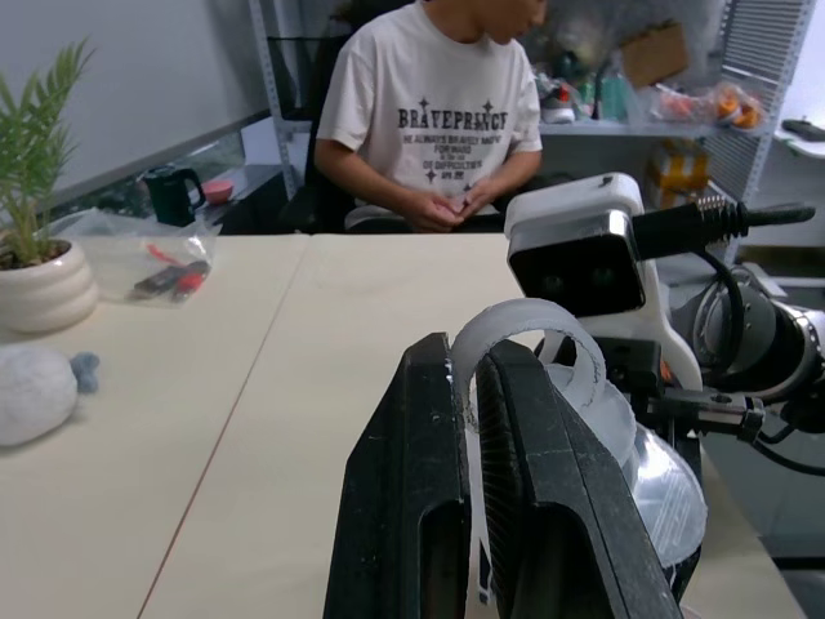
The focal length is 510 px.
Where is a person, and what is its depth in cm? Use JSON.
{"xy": [433, 116], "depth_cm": 101.0}
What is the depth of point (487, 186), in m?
1.070
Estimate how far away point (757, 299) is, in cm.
26.1
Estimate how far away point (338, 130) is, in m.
0.985
